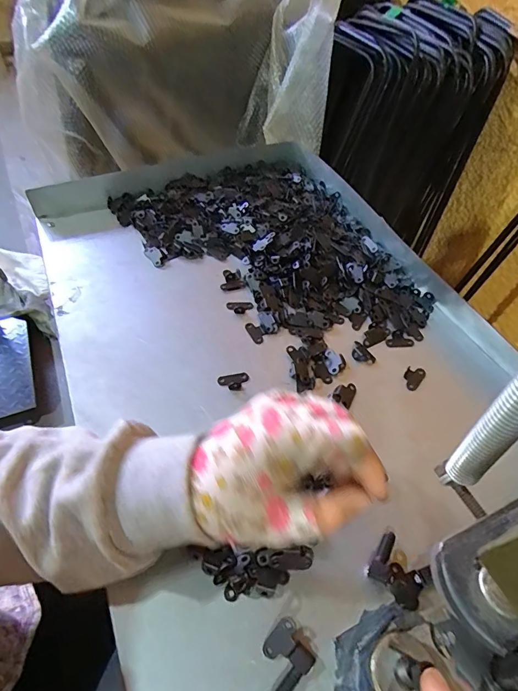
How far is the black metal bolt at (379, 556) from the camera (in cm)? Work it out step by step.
Edge pixels: (389, 531), (377, 581)
True size ≈ 3.7 cm
Size in pixels = √((389 - 377)² + (581 - 531)²) = 51 px
Focal length ≈ 410 px
Depth = focal length × true size / size in pixels = 410 × 3.7 / 51 = 29.7 cm
